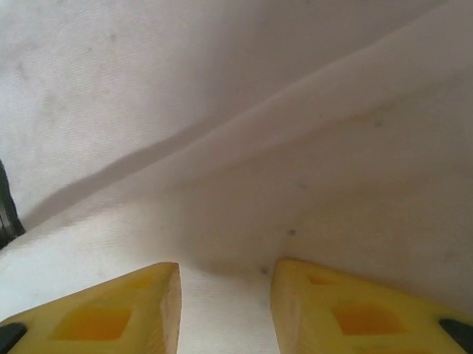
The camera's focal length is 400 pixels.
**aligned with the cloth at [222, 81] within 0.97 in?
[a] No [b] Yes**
[a] No

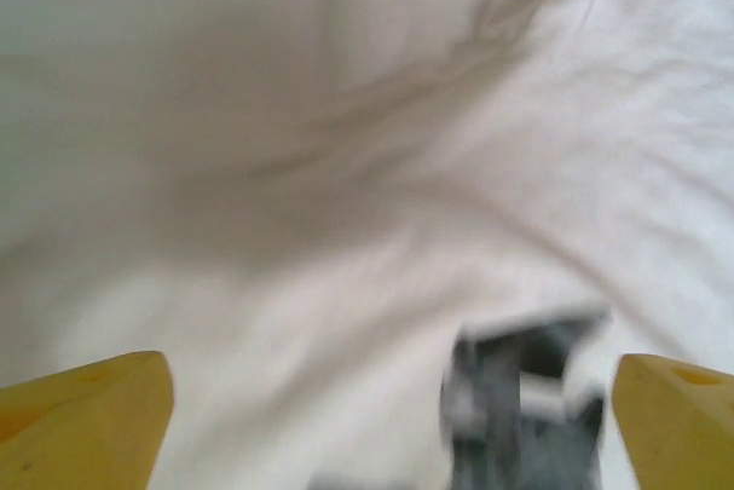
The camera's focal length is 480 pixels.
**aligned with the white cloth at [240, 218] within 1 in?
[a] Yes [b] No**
[b] No

